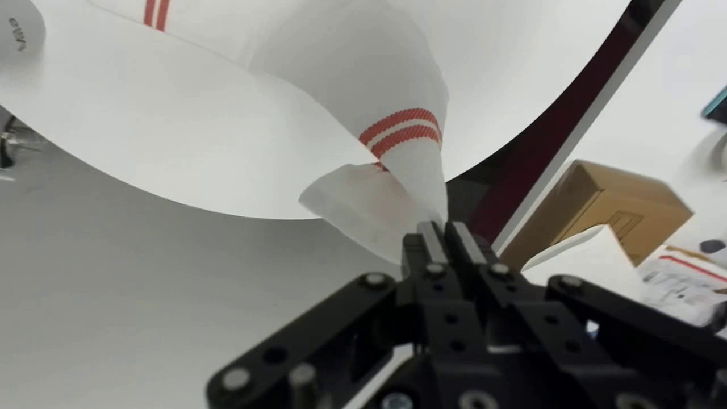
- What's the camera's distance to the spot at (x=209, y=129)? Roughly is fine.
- around 62 cm
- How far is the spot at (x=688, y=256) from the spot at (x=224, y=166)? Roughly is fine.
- around 75 cm
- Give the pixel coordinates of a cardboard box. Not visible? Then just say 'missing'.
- (x=624, y=209)
